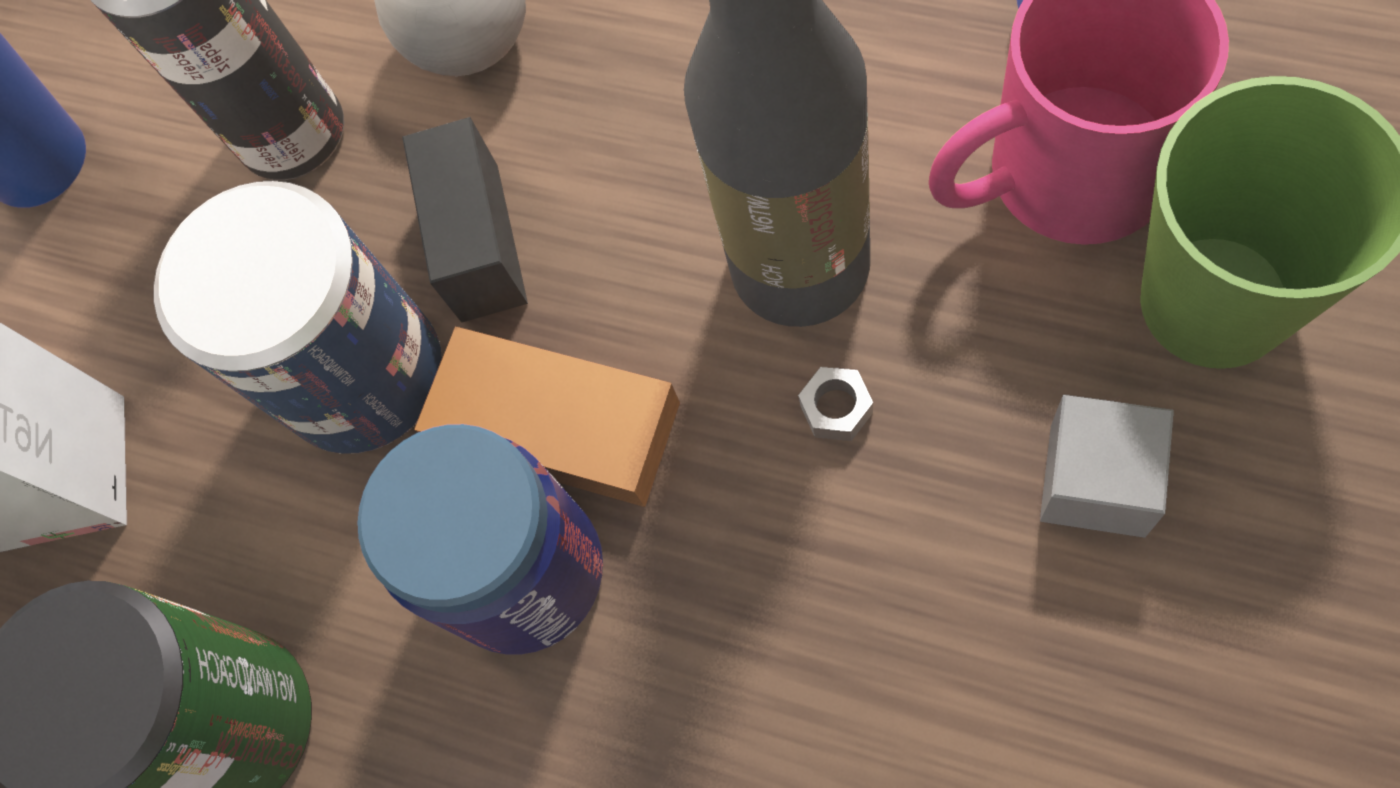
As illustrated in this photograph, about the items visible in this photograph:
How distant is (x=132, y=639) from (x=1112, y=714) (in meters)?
0.342

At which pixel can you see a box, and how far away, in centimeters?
(464, 220), 53.3 centimeters

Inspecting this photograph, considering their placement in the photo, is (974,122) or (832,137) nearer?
(832,137)

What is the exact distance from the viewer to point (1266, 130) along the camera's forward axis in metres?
0.466

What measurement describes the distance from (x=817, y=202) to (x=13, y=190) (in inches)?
15.27

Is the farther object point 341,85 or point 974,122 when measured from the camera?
point 341,85

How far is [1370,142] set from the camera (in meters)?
0.442

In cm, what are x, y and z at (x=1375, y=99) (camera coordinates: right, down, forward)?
(28.3, -12.3, 54.4)

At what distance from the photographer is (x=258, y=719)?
46.9 centimetres

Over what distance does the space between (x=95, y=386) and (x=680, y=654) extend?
10.81 inches

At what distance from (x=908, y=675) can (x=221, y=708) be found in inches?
9.72

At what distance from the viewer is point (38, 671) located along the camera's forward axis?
16.62 inches

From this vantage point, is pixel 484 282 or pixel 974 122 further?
pixel 484 282

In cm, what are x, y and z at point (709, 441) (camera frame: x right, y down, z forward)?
(0.4, 1.9, 53.4)

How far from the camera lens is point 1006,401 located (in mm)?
523

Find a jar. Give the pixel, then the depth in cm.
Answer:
(480, 540), 42.8 cm

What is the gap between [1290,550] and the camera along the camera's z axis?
1.605 ft

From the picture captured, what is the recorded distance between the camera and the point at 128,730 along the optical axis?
41.2cm

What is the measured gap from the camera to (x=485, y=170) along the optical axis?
1.805ft
